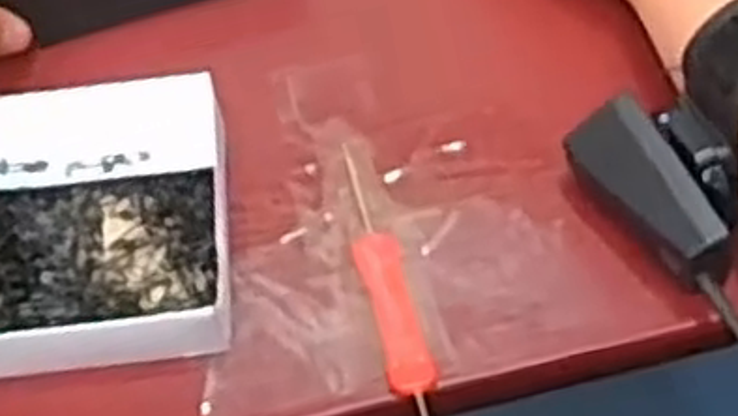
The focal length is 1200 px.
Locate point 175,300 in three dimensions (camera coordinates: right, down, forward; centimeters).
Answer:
(-7.0, 3.4, 43.4)

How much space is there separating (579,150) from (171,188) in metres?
0.153

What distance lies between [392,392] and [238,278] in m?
0.075

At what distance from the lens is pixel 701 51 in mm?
399

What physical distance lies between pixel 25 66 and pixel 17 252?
0.318 ft

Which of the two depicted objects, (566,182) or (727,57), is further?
(566,182)

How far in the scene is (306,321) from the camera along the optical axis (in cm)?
42.8

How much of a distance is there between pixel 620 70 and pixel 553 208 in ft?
0.234

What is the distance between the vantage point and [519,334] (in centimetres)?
42.2

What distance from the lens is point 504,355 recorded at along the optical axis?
16.53 inches

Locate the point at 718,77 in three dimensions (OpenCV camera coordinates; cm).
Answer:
(11.4, -4.2, 39.4)

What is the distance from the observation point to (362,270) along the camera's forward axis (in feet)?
1.418

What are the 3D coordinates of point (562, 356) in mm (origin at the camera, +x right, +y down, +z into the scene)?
(68, 52, 420)

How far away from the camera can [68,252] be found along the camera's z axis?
17.63 inches

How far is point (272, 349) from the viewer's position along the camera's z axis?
423 mm

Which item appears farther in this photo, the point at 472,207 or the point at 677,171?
the point at 472,207

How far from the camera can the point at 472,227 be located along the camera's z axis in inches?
17.43

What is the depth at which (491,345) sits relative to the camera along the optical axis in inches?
16.55

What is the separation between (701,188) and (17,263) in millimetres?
245
